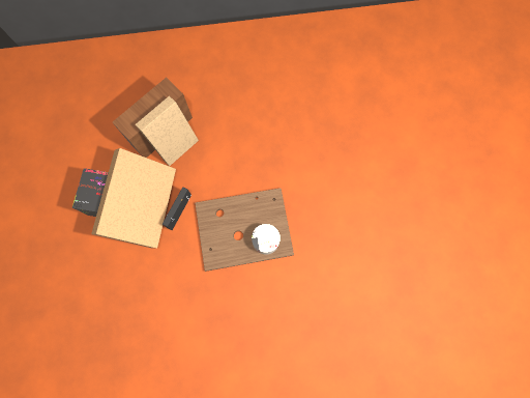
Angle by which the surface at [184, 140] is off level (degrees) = 74
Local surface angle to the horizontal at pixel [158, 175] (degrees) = 40
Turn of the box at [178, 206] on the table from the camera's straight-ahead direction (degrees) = 25
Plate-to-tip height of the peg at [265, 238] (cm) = 3.0
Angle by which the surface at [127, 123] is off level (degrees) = 0
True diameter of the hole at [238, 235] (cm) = 1.7
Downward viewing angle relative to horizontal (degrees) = 76
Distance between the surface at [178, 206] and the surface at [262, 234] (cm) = 14.3
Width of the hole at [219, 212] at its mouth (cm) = 1.4
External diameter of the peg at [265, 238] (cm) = 4.5
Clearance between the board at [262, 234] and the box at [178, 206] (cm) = 1.3
